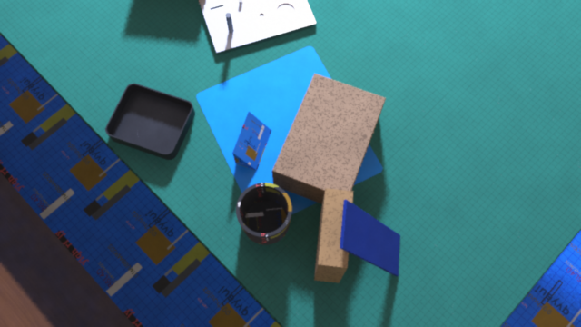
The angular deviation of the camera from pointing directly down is 20 degrees.
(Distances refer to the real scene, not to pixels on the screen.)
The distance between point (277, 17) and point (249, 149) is 25cm.
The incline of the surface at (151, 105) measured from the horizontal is 0 degrees.
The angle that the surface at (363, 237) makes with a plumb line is 32 degrees.
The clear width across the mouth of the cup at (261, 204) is 7cm.
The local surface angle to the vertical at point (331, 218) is 90 degrees.
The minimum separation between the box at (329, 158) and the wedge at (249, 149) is 3cm.
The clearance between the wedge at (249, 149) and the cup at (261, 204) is 5cm.
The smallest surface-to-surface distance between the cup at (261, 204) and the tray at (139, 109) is 14cm.
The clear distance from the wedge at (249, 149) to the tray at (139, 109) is 9cm.
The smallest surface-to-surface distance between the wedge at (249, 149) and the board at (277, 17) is 14cm.
